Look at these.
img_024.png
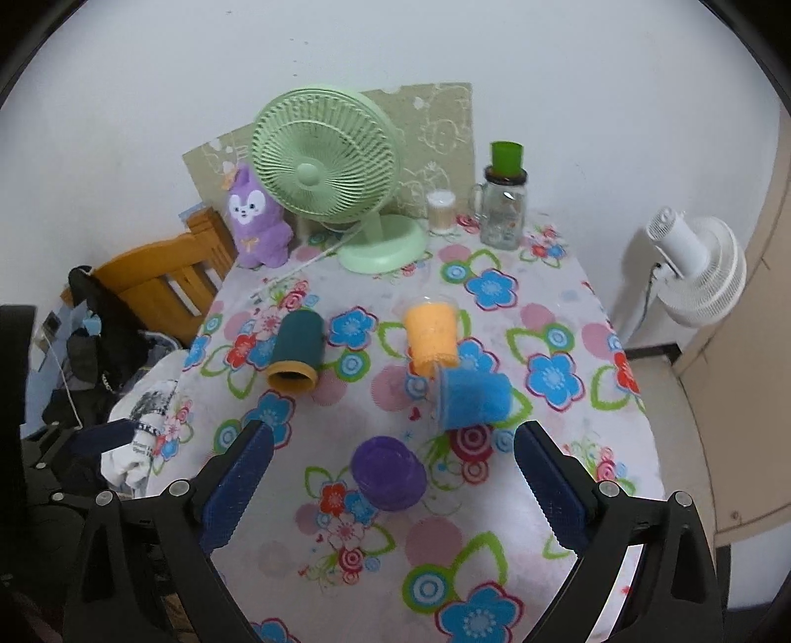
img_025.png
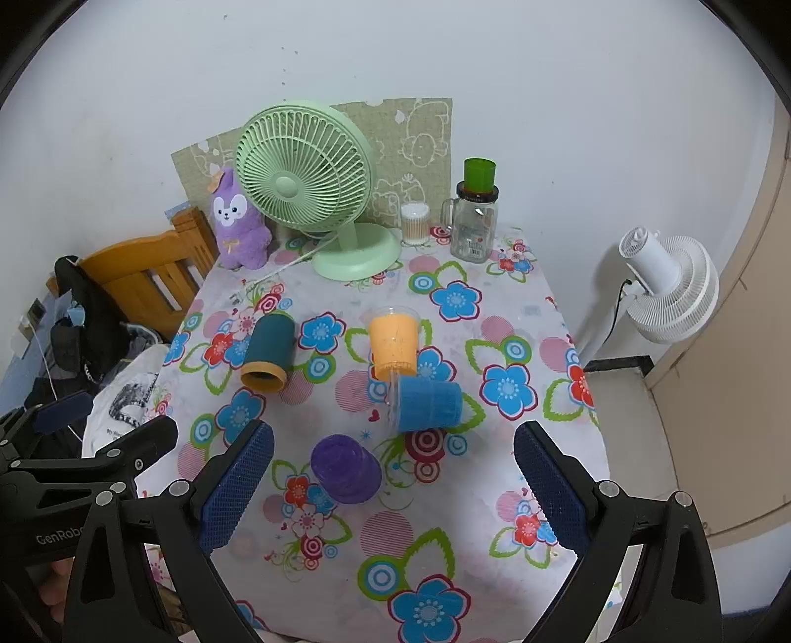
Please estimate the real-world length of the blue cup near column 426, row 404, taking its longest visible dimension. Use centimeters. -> 8.1 cm.
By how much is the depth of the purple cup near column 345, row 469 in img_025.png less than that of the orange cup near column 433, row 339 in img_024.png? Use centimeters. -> 7.9 cm.
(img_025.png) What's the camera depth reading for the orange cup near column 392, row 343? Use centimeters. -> 37.5 cm.
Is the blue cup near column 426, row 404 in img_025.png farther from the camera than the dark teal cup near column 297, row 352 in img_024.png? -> No.
